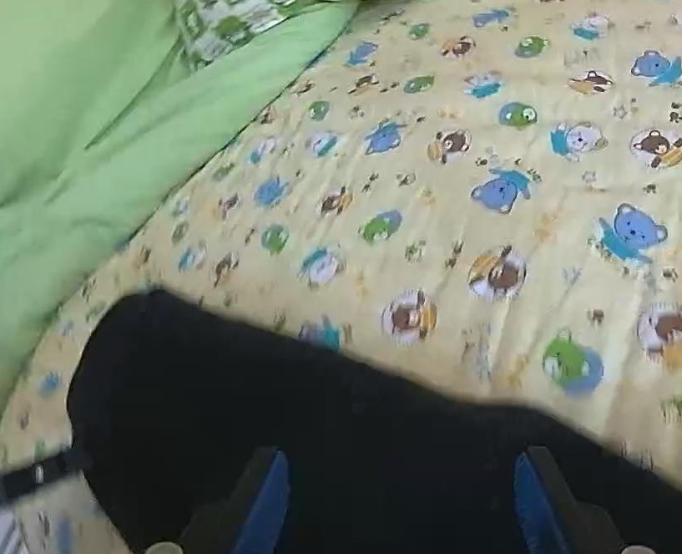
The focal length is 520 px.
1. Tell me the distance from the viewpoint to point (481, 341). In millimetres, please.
234
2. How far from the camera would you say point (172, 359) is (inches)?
11.0
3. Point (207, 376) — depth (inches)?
10.3
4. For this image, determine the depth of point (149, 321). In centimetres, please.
30.4
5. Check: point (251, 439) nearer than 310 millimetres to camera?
Yes.
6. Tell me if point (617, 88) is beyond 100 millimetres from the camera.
Yes.
